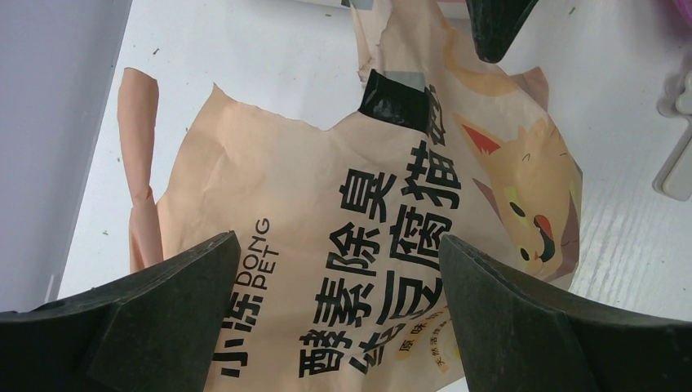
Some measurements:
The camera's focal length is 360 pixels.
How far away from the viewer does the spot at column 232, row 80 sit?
411 mm.
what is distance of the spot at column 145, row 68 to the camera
466 mm.
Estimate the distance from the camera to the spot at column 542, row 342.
69 mm.
